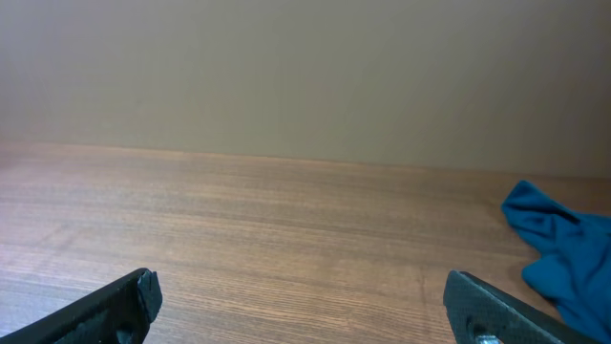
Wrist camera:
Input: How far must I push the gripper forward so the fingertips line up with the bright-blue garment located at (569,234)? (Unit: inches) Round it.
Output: 9
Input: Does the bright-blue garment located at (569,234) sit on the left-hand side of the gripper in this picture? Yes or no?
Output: No.
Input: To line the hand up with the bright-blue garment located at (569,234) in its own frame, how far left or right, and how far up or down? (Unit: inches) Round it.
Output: right by 12, down by 6
